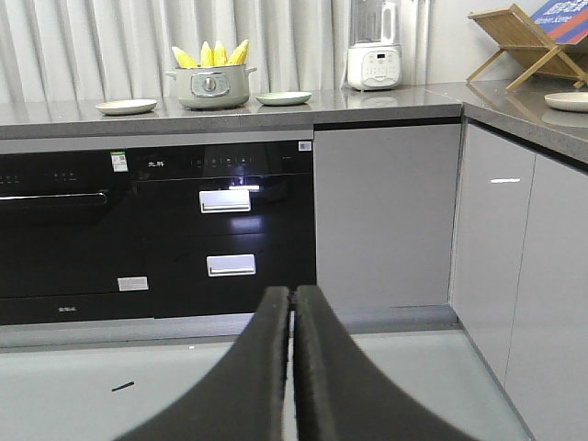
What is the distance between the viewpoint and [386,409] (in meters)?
0.067

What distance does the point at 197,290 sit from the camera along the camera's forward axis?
63.53 inches

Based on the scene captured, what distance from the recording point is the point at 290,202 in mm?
1505

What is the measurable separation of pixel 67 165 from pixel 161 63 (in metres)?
0.728

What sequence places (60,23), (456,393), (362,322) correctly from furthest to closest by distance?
1. (60,23)
2. (362,322)
3. (456,393)

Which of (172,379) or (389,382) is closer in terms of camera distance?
(389,382)

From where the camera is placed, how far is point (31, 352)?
1657 mm

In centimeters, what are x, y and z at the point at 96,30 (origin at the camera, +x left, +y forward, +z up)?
(83.5, 191.4, 73.3)

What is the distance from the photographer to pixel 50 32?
74.79 inches

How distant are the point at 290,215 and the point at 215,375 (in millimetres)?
1445

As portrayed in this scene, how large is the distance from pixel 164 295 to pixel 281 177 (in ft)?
1.968

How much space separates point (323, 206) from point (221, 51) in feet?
2.149

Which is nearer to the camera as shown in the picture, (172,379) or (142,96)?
(172,379)

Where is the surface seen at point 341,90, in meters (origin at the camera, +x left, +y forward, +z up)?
(-0.189, 1.900, 0.482)

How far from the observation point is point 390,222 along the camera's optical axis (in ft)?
5.037

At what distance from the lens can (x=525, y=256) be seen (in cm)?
106.6

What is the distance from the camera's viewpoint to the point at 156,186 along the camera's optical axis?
1474 mm
